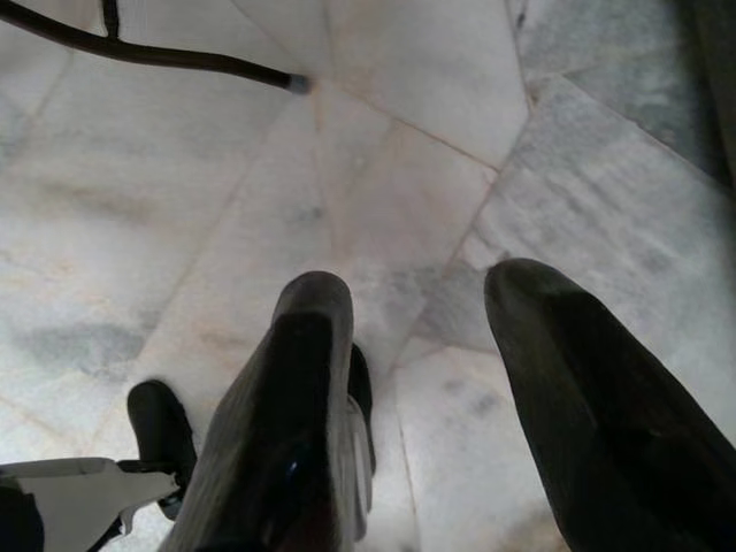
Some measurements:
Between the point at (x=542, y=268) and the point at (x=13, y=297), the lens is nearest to the point at (x=542, y=268).
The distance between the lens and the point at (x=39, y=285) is 67.5 centimetres.
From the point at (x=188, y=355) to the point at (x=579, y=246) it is 57.2 centimetres.
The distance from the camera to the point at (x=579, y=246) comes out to 64.7 centimetres.
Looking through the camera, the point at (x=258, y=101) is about 67.1 centimetres away.
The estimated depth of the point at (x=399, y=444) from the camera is 63.8 centimetres.
